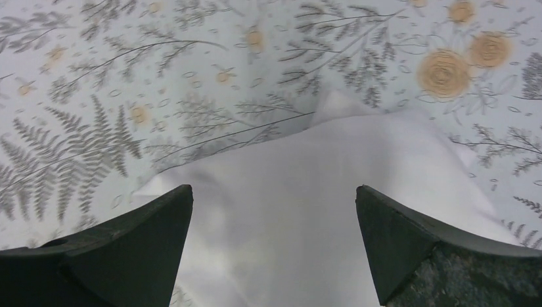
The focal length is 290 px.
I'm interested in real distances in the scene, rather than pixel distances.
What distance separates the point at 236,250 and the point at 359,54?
181mm

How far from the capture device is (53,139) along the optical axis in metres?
0.245

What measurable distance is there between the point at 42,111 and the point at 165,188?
137 mm

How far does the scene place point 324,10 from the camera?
0.239m

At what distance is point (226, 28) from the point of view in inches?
9.60

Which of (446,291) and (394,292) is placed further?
(394,292)

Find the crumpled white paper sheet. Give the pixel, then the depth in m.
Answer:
[310, 194], 0.188 m

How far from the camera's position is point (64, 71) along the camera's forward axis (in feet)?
0.823

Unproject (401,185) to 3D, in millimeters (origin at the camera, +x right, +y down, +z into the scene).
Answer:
(86, 21, 186)

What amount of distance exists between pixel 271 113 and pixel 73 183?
0.580 feet

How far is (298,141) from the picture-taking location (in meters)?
0.201

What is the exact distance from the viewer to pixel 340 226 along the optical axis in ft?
0.609

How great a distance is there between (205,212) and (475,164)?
0.685 ft

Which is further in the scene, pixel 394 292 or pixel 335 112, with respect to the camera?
pixel 335 112

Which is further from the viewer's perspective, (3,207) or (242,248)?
(3,207)

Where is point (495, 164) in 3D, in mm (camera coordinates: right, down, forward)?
(173, 8, 215)

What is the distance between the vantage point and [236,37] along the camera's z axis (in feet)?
0.795

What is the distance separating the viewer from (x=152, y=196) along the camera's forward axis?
22.3cm
